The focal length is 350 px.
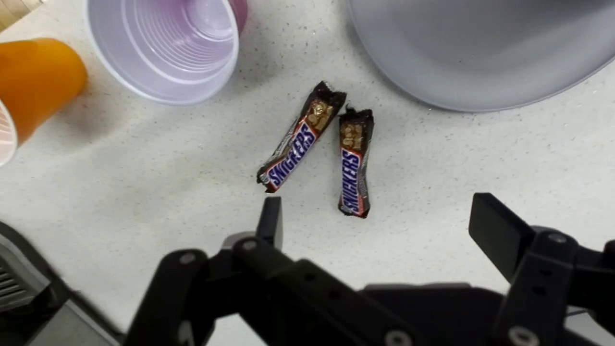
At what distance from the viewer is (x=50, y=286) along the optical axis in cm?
49.3

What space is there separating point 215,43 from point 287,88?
0.077m

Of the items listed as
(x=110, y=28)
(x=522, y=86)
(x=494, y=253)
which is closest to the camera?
(x=494, y=253)

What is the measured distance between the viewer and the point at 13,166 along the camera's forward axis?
1.361ft

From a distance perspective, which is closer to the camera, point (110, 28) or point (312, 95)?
point (110, 28)

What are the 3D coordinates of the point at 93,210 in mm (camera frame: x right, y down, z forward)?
(-275, 53, 446)

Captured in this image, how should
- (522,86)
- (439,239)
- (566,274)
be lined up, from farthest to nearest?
1. (439,239)
2. (522,86)
3. (566,274)

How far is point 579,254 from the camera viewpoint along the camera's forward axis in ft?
0.359

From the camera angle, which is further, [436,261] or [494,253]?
[436,261]

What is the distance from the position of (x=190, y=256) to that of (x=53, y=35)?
0.341 m

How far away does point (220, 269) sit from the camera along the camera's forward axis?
110mm

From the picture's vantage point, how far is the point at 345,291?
8.4 centimetres

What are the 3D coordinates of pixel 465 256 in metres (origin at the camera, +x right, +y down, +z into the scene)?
(0.200, 0.113, 0.454)

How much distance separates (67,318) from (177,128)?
0.349m

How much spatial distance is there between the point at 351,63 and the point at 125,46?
0.190 meters

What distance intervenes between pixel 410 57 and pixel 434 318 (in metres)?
0.280

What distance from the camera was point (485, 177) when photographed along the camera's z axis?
39.0 centimetres

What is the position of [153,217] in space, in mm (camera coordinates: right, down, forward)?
(-201, 63, 447)

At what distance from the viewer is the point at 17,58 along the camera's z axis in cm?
27.8

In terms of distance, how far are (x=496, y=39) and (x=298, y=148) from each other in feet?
0.671

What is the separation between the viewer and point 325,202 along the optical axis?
1.378 ft

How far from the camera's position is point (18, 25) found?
1.078 ft

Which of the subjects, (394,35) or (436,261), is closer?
(394,35)
